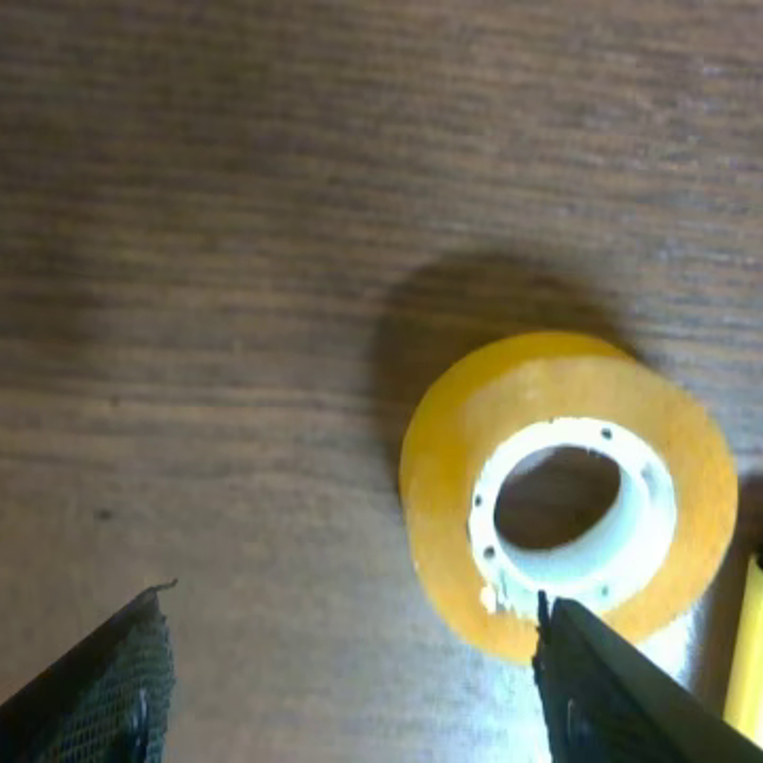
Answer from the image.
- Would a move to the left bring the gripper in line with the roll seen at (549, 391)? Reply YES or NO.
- NO.
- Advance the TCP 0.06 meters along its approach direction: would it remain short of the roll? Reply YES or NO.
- NO.
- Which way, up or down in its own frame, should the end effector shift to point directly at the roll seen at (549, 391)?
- Up.
